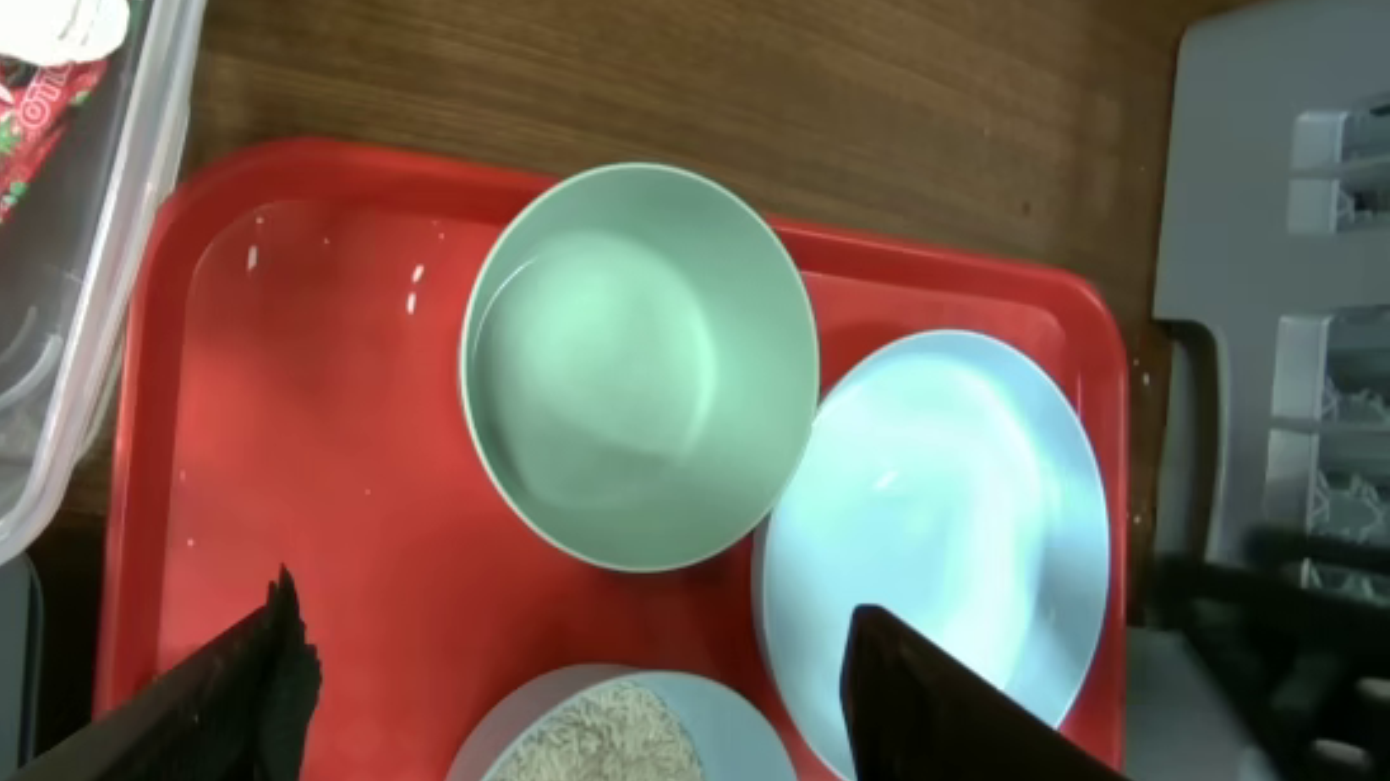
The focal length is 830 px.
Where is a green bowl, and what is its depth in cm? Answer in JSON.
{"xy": [637, 343], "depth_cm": 29.3}
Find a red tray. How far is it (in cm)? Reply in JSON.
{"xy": [300, 467], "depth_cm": 24.6}
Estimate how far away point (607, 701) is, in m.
0.273
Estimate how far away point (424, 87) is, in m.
0.270
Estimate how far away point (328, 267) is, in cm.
25.1
